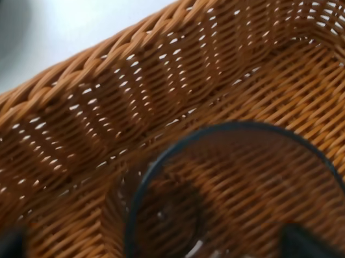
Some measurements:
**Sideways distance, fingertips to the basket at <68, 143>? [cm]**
left by 4.2 centimetres

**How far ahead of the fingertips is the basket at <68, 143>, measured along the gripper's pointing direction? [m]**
0.074 metres

